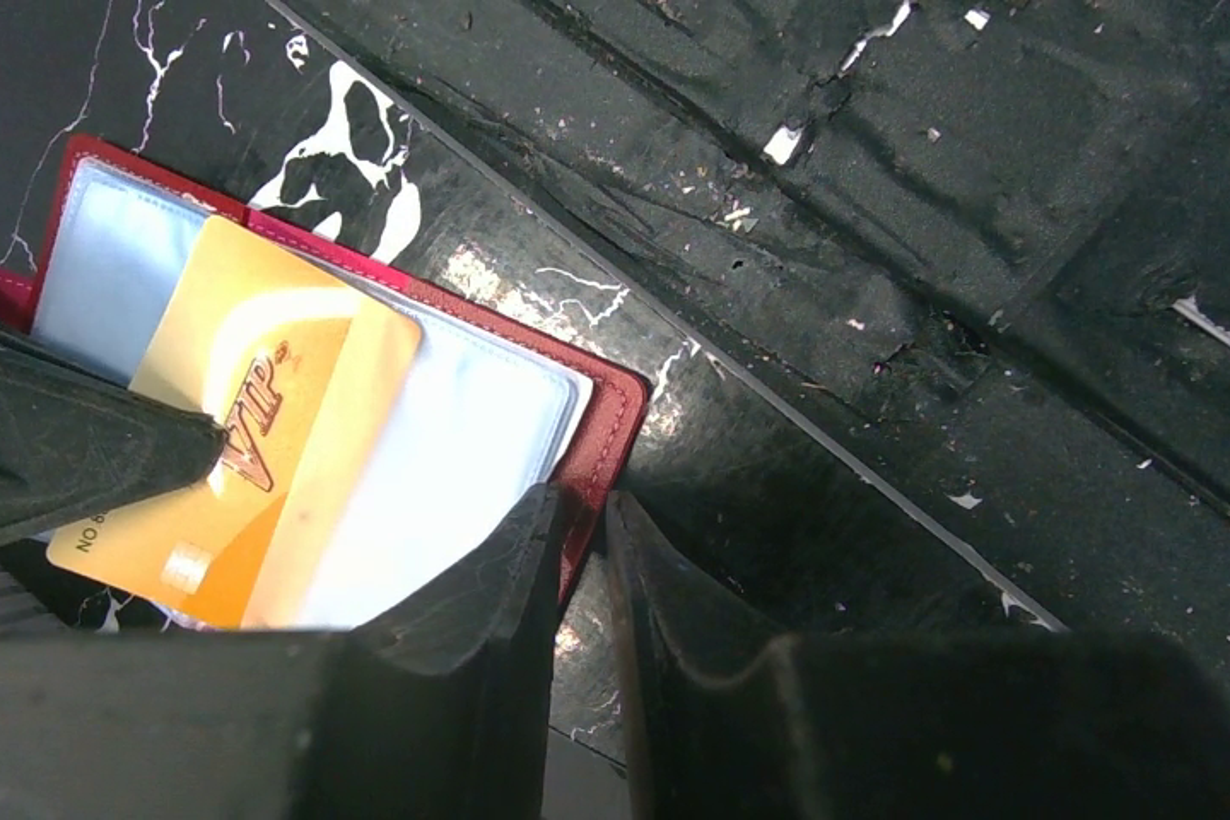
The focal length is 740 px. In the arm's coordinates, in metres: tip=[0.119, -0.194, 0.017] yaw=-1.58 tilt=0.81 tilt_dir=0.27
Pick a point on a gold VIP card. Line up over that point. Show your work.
Gold VIP card: pixel (282, 354)
Where the gripper would land: (582, 503)
Gap right in the image ≈ -0.065 m
Gap up in the image ≈ 0.030 m
Image right, in the arm's axes = (cos(yaw), sin(yaw)) = (cos(-1.58), sin(-1.58)) = (-0.009, -1.000)
Image up, in the arm's axes = (-sin(yaw), cos(yaw)) = (1.000, -0.009)
Move = gap right × image right + gap up × image up = -0.065 × (-0.009, -1.000) + 0.030 × (1.000, -0.009) = (0.031, 0.065) m
Goal = tip + move = (0.119, -0.194) + (0.031, 0.065) = (0.150, -0.129) m
Distance to move = √(0.031² + 0.065²) = 0.072 m
Lined up to begin with (within 0.02 m)? 0.072 ≥ 0.02, so no
